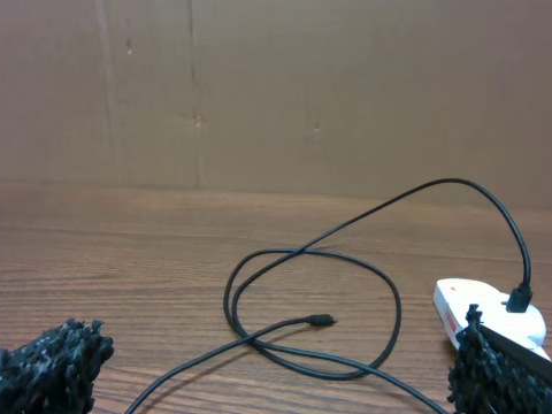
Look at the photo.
### Would you need to subtract from the white adapter's x-coordinate to reach the centre's x?
Yes.

### Suppose the white adapter gets nudged to the right in the picture; would it end up more centred?
No.

